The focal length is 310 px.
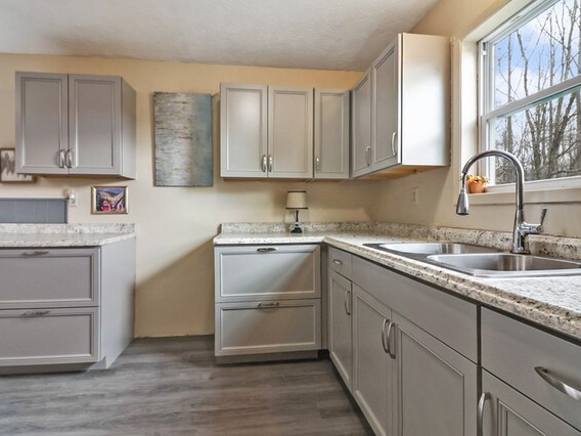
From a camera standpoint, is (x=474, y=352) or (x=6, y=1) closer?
(x=474, y=352)

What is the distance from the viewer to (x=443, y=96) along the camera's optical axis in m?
1.81

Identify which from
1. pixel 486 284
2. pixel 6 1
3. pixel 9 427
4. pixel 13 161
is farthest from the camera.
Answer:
pixel 13 161

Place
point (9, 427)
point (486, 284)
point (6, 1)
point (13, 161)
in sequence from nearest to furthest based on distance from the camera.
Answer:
point (486, 284), point (9, 427), point (6, 1), point (13, 161)

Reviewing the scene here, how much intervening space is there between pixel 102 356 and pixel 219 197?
142 cm

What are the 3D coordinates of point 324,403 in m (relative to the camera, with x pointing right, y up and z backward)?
(0.19, -1.04, -1.76)

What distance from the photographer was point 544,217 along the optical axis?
4.13 ft

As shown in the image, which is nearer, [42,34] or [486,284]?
[486,284]

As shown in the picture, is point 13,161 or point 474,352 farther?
point 13,161

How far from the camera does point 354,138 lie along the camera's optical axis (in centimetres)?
246

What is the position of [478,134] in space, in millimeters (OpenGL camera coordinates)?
(1021, 454, -1724)

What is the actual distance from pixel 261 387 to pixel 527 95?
2.10m

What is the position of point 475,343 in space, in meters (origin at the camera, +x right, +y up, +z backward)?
(0.45, -0.31, -0.78)

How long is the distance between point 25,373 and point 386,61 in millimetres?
3028

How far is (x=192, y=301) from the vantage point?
2702 millimetres

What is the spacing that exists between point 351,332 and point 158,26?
2363 millimetres

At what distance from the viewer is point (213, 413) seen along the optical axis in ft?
5.48

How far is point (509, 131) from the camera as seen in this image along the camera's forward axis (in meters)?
1.60

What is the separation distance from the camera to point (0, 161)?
8.21 feet

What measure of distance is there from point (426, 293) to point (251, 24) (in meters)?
2.09

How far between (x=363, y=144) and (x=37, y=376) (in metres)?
2.68

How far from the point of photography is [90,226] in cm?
256

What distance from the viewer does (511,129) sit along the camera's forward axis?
5.20ft
